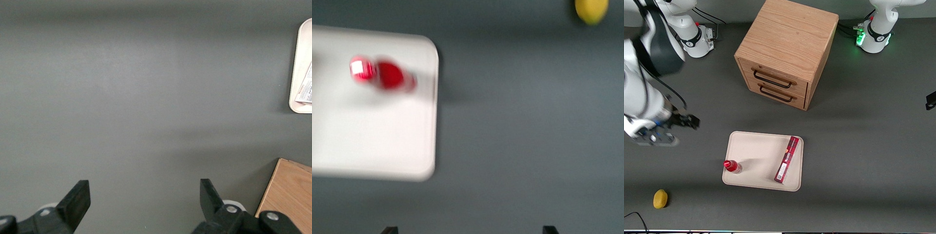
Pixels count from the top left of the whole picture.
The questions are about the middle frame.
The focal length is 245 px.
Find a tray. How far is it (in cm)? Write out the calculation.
Location: (354, 140)
Edges: (352, 177), (359, 30)
Size in pixels = sqrt((359 - 352)**2 + (177 - 30)**2) = 147 px
Real size ~ 28.2 cm
Distance from the camera = focal length * real size / size in pixels = 245 * 28.2 / 147 = 47.0 cm
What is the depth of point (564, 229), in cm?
53.2
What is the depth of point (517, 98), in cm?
48.6
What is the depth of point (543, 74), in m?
0.482
